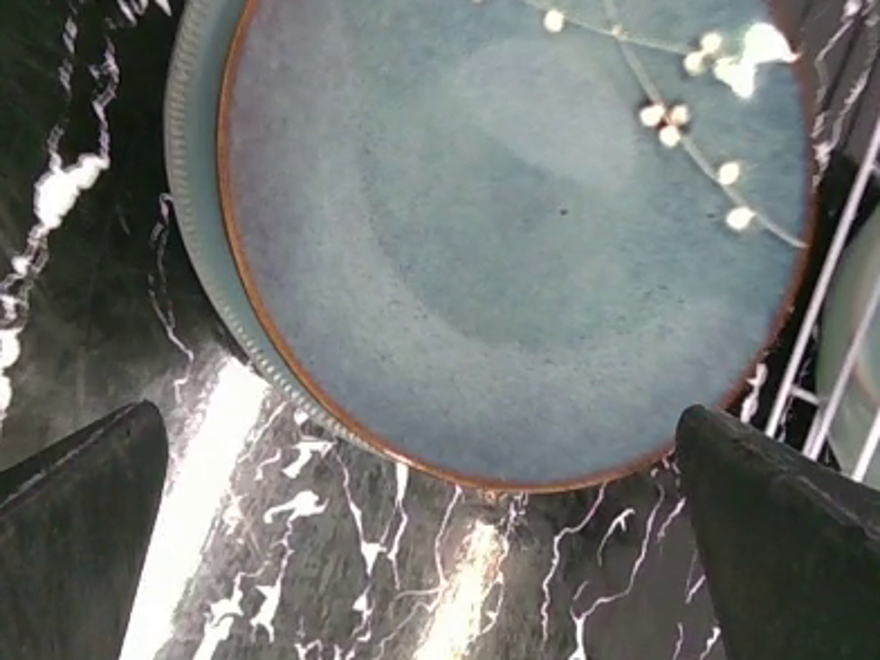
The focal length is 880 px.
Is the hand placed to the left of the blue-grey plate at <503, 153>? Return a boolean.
true

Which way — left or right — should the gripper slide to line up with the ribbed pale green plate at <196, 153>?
left

